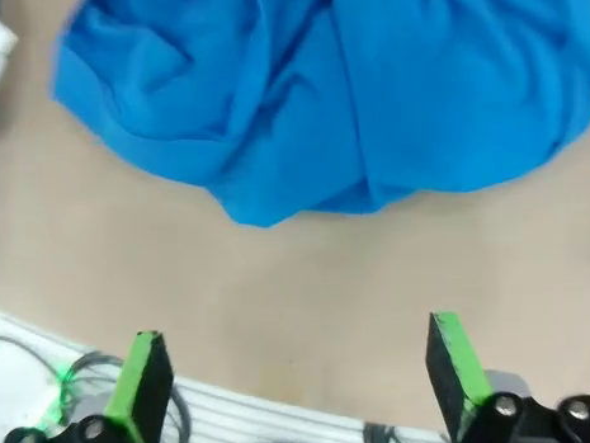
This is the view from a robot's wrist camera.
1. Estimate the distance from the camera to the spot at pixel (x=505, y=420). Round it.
approx. 9 centimetres
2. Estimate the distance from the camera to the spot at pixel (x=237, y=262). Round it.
approx. 35 centimetres
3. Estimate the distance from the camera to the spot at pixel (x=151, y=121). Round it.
approx. 26 centimetres
